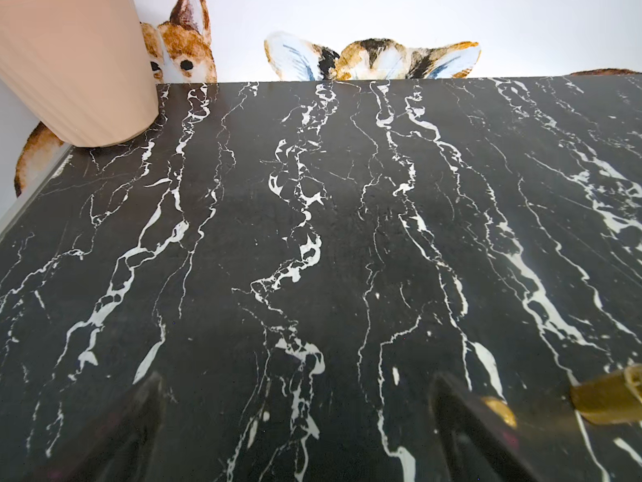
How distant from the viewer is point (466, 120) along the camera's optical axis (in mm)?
306

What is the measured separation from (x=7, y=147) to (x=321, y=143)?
0.32m

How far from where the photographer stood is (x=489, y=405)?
15.1 cm

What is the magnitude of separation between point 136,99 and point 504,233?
1.138 feet

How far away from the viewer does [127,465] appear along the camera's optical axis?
0.07 m

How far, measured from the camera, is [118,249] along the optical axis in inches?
7.70

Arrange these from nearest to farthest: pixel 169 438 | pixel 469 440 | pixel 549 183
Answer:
pixel 469 440 → pixel 169 438 → pixel 549 183

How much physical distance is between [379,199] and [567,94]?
11.72 inches

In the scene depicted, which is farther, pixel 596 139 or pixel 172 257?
pixel 596 139

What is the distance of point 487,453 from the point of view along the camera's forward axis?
7.7 centimetres

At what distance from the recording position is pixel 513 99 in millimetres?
333

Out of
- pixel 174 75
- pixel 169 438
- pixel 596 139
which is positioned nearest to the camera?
pixel 169 438

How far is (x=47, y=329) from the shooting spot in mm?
160

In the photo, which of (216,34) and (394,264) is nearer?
(394,264)

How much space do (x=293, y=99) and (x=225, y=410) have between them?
30.6 cm

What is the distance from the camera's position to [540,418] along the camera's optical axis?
5.86 inches

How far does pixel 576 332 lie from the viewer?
0.18 metres

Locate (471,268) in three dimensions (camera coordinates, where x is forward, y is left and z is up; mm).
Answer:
(198, -103, -17)

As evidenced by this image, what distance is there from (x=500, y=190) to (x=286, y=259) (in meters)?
0.19

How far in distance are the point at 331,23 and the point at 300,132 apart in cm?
16.5

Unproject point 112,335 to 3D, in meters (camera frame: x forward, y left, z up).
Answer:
(0.160, 0.128, -0.054)

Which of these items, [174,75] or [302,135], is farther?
[174,75]

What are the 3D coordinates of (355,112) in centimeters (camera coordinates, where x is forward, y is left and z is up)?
(31.1, -3.7, 13.7)
